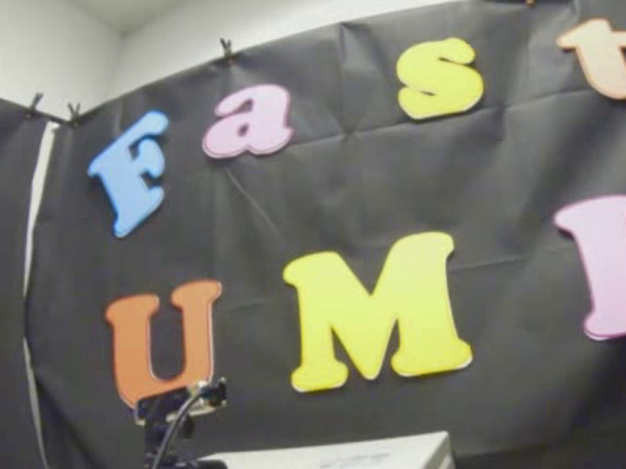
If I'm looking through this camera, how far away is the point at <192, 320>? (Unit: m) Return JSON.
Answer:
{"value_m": 1.059}
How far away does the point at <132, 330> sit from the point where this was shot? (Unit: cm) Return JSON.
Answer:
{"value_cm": 108.4}
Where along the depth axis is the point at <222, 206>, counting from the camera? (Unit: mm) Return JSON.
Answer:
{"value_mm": 1141}
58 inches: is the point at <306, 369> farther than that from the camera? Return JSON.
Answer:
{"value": false}
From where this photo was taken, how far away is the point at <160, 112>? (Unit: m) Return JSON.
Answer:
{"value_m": 1.286}
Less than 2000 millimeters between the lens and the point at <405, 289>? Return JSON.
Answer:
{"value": true}
